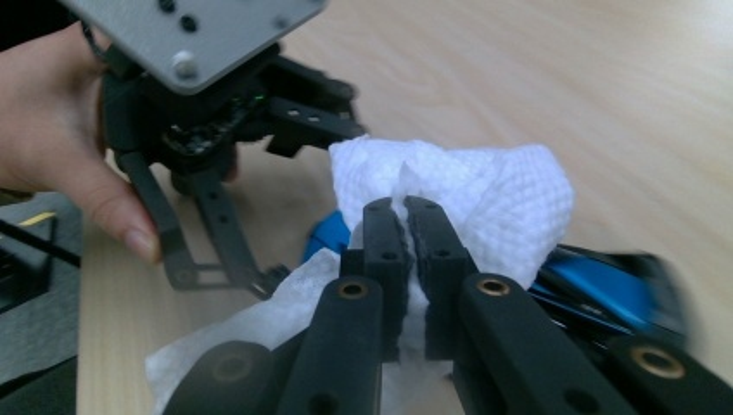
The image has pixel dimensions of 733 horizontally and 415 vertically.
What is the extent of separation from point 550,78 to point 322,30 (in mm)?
207

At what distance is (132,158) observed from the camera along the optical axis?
13.5 cm

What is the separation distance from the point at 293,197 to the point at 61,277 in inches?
48.17

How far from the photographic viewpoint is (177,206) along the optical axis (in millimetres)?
241

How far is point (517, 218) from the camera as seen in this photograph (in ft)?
0.34

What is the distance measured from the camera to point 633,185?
0.19 metres

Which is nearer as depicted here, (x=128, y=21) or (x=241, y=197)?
(x=128, y=21)

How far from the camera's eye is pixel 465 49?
0.956ft

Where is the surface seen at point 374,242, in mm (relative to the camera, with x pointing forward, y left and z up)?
(79, -2, -8)

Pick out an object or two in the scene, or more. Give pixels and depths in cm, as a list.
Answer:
- white wet wipe (502, 199): 10.4 cm
- car (605, 294): 13.6 cm

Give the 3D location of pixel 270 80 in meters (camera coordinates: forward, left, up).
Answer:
(0.176, 0.045, 0.059)

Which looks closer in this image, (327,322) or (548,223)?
(327,322)

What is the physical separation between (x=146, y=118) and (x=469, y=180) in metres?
0.12

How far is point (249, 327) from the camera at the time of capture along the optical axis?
0.09 m

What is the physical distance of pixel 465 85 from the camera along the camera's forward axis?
10.41 inches

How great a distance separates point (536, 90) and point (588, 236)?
0.11 metres

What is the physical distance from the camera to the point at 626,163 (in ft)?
0.66

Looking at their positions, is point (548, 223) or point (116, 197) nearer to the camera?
point (548, 223)
